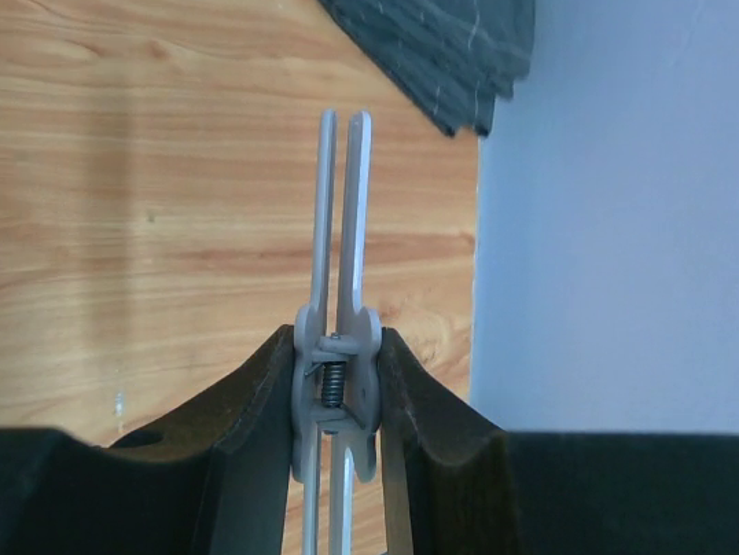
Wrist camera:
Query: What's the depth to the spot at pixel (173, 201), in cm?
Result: 29.8
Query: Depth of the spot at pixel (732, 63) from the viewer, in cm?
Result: 35.1
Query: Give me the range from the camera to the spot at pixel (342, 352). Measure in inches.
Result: 5.4
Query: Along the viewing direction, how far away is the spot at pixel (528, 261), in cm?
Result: 47.8
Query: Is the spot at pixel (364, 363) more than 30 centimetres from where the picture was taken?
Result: No.
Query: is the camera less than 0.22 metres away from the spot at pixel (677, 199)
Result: No.
